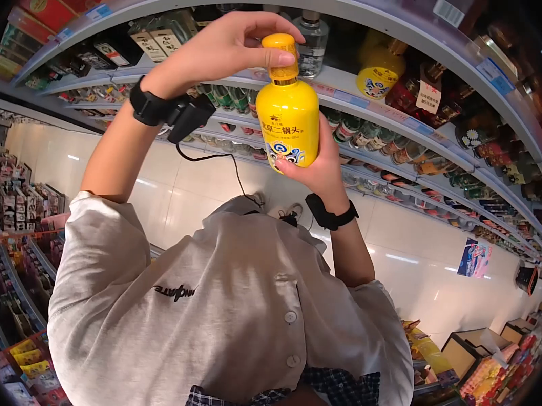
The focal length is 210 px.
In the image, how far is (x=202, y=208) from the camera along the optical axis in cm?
161.4

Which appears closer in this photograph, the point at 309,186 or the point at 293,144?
the point at 293,144

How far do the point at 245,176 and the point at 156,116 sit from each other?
50.62 inches

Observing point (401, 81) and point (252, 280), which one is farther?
point (401, 81)

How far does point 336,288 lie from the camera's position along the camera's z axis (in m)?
0.261

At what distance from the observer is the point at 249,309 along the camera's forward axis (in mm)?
168

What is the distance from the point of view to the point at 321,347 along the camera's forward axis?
6.02 inches

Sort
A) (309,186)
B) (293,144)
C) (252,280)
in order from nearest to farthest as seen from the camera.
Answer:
(252,280) < (293,144) < (309,186)

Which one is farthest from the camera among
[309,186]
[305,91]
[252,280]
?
[309,186]

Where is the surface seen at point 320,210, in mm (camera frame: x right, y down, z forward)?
(92, 15, 381)

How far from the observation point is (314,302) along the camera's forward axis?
0.200m

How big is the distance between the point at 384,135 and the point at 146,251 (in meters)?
0.699

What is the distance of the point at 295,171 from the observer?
29.7cm

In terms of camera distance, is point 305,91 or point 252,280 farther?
point 305,91

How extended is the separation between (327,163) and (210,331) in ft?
0.885

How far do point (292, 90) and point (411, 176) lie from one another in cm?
79.0

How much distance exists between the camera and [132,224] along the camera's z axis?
0.236 meters

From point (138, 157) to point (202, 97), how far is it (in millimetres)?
116

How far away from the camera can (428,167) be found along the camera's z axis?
0.657 m

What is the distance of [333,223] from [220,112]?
67.6cm

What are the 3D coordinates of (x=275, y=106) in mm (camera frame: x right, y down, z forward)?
(7, -121, 241)

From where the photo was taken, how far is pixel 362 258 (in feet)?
1.213

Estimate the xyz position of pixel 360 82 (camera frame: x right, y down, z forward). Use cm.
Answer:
(20.7, -27.6, 39.1)
